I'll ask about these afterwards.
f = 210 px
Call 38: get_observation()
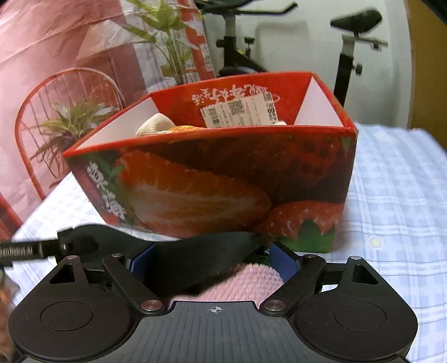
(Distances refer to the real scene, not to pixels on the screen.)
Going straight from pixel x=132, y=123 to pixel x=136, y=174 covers 18.5 centimeters.
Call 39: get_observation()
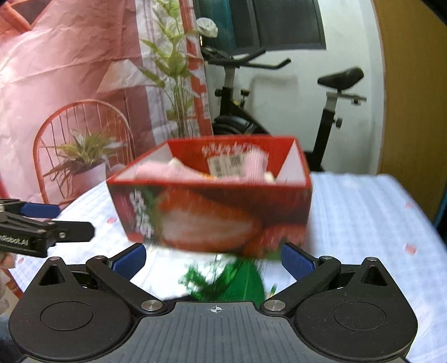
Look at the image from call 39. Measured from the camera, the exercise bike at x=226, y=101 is 113.9 centimeters away.
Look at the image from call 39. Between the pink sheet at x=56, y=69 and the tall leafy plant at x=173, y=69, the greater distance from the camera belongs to the tall leafy plant.
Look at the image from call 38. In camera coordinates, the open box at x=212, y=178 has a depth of 15.9 centimeters.
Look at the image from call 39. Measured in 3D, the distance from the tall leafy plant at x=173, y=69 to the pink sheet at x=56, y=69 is 55.7 centimeters.
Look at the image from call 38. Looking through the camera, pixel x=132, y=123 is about 32.4 centimeters away.
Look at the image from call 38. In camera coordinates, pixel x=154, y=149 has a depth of 15.6 centimeters.
